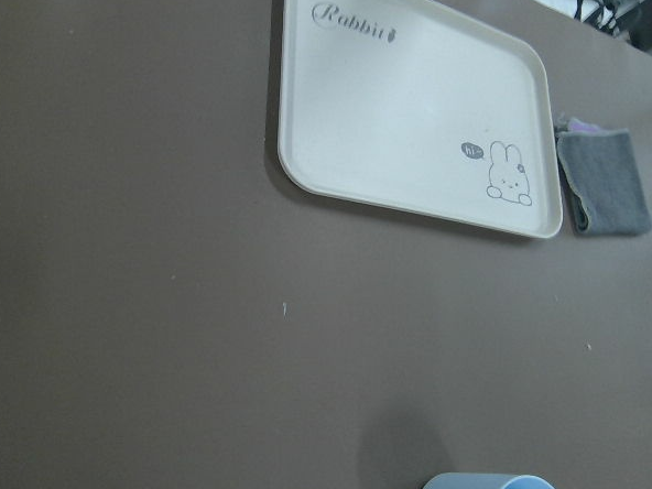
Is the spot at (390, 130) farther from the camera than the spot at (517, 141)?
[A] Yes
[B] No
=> [B]
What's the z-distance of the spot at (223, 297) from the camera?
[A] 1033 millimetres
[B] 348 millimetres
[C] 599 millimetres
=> [B]
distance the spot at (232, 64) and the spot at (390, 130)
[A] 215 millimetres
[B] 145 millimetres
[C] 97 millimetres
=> [B]
